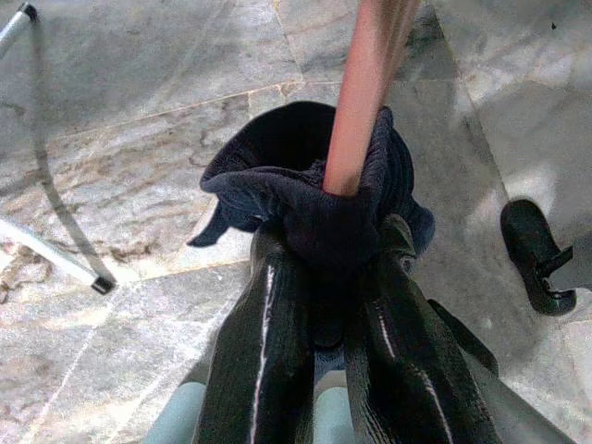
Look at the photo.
<question>Next, the distance between point x=203, y=117 and point x=511, y=279.
(A) 63.5 cm (B) 96.3 cm</question>
<answer>A</answer>
<question>What is the distance between the camera and point x=49, y=370?
(A) 72.8 cm (B) 49.7 cm</question>
<answer>A</answer>
<question>From this vantage point, how far off is point x=511, y=279?
(A) 63.6 cm (B) 96.9 cm</question>
<answer>A</answer>
<question>How much further from the camera does point x=107, y=121 appear to be than point x=326, y=262?
(A) 108.0 cm (B) 67.9 cm (C) 171.9 cm (D) 42.7 cm</question>
<answer>B</answer>
